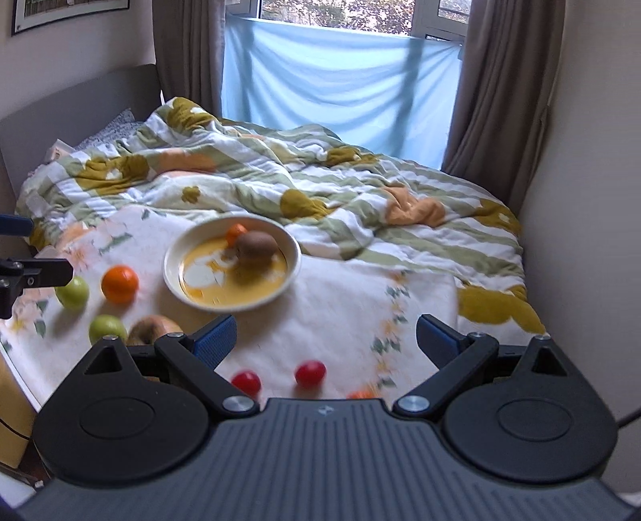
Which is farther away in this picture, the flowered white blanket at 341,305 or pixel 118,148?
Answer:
pixel 118,148
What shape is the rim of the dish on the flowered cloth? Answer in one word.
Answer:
Round
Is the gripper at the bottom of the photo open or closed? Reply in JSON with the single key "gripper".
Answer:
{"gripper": "open"}
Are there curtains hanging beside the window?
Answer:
Yes, there are.
